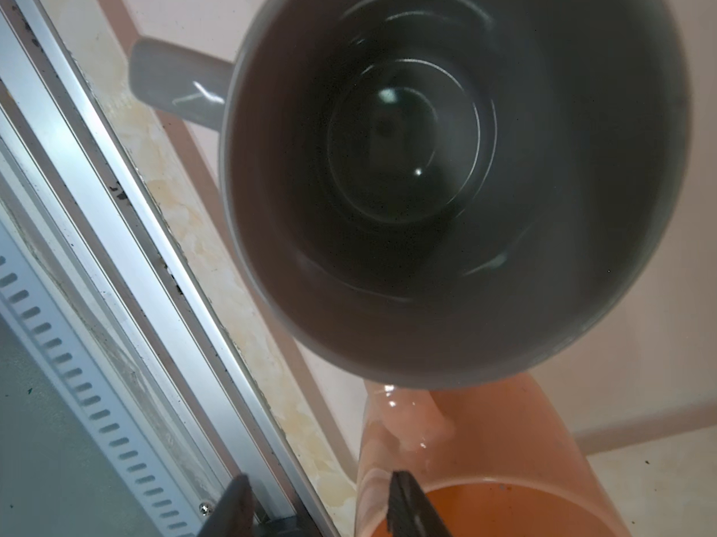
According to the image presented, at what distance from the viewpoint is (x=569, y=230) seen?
95 mm

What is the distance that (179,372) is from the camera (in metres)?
0.230

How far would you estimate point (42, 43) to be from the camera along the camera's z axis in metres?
0.174

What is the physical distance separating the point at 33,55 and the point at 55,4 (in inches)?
1.08

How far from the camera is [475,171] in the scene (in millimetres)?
169

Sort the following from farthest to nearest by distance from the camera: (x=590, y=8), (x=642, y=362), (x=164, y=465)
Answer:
(x=164, y=465) > (x=642, y=362) > (x=590, y=8)

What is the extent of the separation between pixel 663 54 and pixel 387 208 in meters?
0.120

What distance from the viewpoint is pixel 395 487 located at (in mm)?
89

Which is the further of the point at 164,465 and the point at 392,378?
the point at 164,465

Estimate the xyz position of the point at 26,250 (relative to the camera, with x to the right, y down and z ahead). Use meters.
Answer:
(-0.194, -0.010, 0.206)

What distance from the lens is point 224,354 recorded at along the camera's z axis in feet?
0.735

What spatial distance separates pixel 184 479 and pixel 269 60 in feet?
0.899

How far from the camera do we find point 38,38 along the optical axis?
0.173 meters

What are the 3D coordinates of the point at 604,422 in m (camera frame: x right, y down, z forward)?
(0.128, 0.077, 0.217)

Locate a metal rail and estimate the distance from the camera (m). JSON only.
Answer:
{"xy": [121, 257], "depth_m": 0.207}

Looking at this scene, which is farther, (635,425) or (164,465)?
(164,465)

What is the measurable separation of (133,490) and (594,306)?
1.027 feet

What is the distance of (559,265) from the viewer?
0.308 ft
